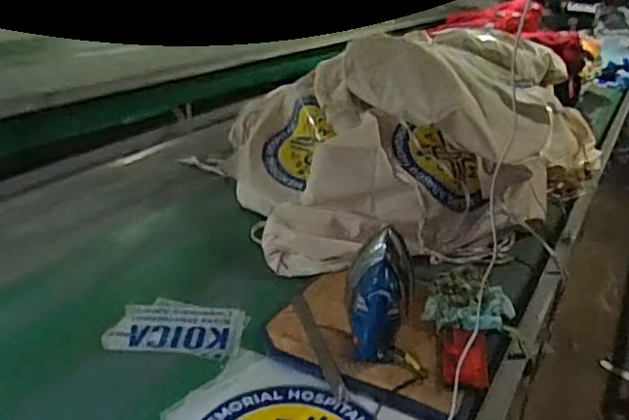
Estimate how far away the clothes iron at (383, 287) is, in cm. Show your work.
Opposite edges: (385, 227), (371, 363)
True size parallel to the image plane ≈ 22.2 cm
Size in pixels = √((385 − 371)² + (363 − 227)²) = 137 px
Focal length ≈ 610 px
Distance from the camera = focal length × true size ÷ size in pixels = 610 × 22.2 ÷ 137 = 98.8 cm
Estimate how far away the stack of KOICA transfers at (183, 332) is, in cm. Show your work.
Opposite edges: (104, 331), (240, 341)
True size parallel to the image plane ≈ 24.9 cm
Size in pixels = √((240 − 104)² + (341 − 331)²) = 136 px
Distance from the camera = focal length × true size ÷ size in pixels = 610 × 24.9 ÷ 136 = 111.7 cm
